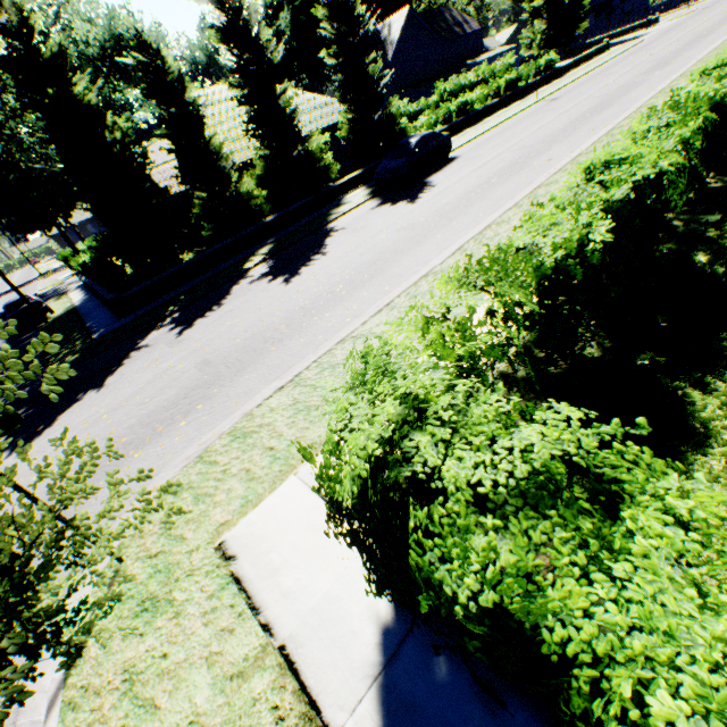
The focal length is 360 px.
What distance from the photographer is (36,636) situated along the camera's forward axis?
1828mm

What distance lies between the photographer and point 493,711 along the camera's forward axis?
2.47m

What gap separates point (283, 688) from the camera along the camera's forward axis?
2.97 metres

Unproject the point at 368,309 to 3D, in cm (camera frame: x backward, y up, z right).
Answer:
(-829, 123, 12)

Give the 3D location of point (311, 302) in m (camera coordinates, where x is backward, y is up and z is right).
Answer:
(-9.73, 1.63, -1.38)

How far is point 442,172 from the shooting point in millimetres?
17391

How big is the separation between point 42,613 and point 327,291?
8.76 metres

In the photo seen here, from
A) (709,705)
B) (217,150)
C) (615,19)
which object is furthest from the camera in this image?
(615,19)

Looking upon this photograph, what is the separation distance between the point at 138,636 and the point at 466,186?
15196 millimetres

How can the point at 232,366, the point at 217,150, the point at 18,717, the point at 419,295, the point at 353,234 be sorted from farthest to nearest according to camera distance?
the point at 217,150 → the point at 353,234 → the point at 232,366 → the point at 419,295 → the point at 18,717

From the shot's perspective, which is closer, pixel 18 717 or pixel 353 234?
pixel 18 717

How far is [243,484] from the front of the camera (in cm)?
500

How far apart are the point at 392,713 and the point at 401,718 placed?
2.8 inches

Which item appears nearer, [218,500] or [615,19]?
[218,500]

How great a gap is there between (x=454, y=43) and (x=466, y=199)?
53.8 meters

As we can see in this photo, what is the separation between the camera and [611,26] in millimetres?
56219

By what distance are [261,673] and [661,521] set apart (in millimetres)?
3292

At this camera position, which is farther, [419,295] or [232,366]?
[232,366]

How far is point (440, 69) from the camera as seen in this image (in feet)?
161

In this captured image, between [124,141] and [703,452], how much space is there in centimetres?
1960

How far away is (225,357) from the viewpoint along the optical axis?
347 inches

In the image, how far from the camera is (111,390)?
9.52 meters

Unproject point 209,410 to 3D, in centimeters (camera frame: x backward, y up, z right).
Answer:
(-708, -92, -300)
